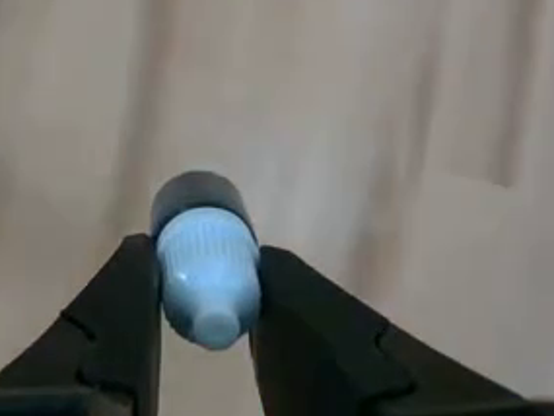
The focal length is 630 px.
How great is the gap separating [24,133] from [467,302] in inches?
8.19

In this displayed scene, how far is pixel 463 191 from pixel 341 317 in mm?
231

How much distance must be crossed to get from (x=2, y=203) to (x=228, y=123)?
0.343ft

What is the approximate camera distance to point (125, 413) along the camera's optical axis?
6.2 cm

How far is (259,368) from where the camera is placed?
10.6cm

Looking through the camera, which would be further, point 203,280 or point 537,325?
point 537,325

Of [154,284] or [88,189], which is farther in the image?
[88,189]

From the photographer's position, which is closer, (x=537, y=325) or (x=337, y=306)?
(x=337, y=306)

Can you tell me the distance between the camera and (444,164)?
0.980ft

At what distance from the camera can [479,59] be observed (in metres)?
0.30

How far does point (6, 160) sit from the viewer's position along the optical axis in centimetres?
25.6

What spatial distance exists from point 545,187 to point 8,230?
239mm

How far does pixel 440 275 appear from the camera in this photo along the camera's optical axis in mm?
298

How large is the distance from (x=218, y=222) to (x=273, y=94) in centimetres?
19.0

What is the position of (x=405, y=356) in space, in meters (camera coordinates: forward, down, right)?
(0.073, 0.016, 0.013)

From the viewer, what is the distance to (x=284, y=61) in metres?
0.28

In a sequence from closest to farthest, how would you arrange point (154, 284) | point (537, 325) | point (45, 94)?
point (154, 284) < point (45, 94) < point (537, 325)

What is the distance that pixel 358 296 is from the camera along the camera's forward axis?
29.0cm

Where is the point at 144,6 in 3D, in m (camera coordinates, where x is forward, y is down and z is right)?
(0.270, -0.090, -0.059)

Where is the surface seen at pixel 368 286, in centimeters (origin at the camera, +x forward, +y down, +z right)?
(29.1, 3.4, 3.8)

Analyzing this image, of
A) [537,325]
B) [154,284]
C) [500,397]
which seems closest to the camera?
[500,397]

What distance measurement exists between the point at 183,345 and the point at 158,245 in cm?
18.0

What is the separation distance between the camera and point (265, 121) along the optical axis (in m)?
0.28
